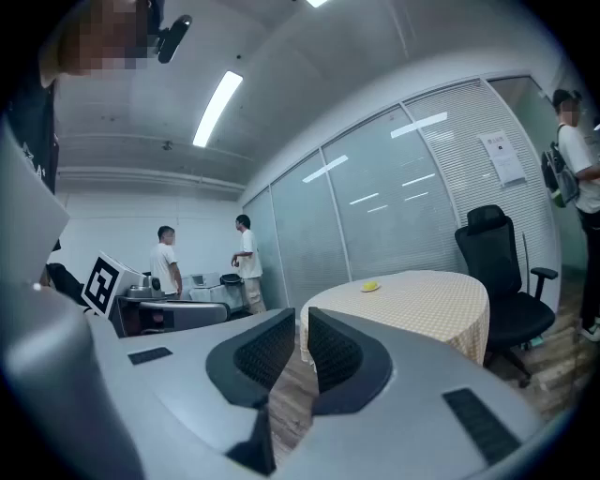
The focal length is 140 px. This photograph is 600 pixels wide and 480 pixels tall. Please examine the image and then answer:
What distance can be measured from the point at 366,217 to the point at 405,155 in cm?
71.0

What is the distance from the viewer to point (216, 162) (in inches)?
96.22

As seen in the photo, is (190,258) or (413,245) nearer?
(413,245)

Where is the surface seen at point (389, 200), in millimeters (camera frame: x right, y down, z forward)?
(818, -355, 1147)

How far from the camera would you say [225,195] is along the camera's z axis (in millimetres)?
2884

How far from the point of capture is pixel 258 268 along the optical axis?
2044 mm

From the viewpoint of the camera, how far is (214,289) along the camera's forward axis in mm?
1937

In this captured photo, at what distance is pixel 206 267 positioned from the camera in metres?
2.33

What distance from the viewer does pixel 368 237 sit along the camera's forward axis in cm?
129.4

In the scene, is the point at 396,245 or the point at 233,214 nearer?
the point at 396,245

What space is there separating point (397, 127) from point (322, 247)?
1.51 m

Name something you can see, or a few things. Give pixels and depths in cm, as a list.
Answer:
- corn cob (369, 286): 82.2 cm

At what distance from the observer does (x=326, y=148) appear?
1564mm

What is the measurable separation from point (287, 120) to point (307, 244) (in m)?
2.06

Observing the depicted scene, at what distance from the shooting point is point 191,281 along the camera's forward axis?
1.95 m

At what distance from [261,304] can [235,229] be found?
5.478 ft

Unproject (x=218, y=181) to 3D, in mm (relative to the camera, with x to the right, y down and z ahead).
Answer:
(-1569, -1114, 2413)

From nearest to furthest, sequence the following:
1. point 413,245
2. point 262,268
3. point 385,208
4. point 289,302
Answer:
point 413,245, point 385,208, point 289,302, point 262,268
